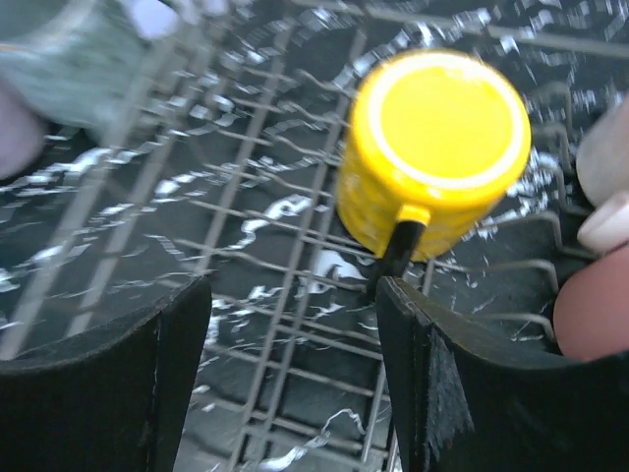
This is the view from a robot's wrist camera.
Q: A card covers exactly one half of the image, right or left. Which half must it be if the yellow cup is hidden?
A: right
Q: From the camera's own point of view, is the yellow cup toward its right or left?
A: right
